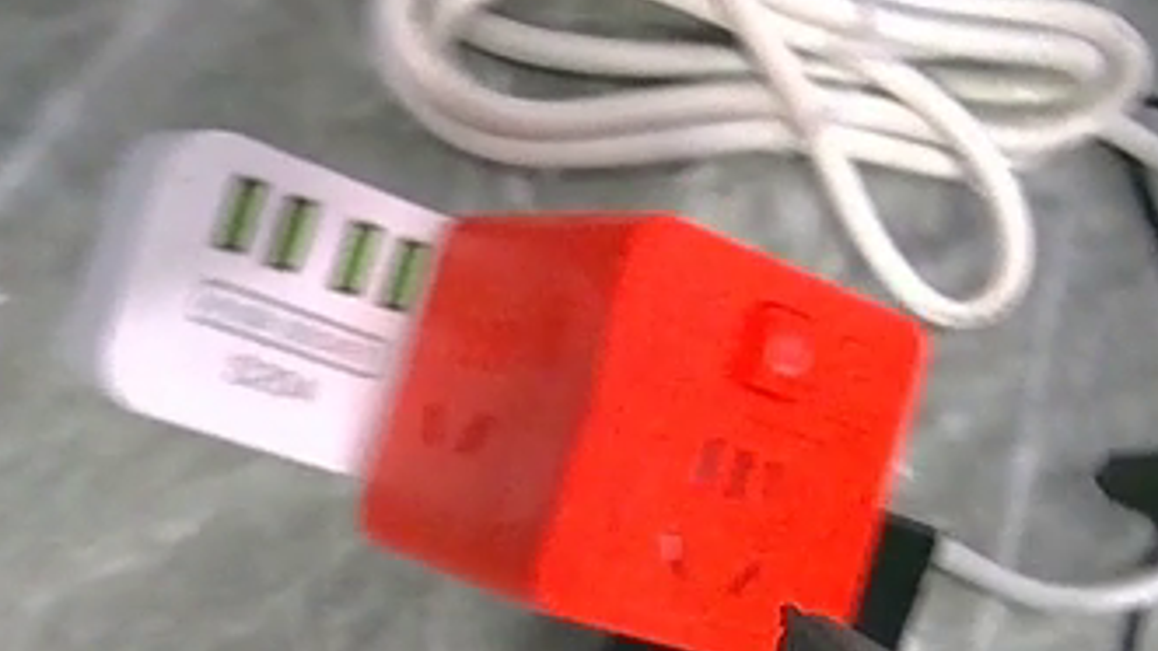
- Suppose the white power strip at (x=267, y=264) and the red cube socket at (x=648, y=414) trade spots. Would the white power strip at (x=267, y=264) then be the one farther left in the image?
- no
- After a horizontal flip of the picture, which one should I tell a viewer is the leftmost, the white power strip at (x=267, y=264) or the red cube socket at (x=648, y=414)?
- the red cube socket
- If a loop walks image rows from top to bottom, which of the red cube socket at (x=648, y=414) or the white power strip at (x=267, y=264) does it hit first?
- the white power strip
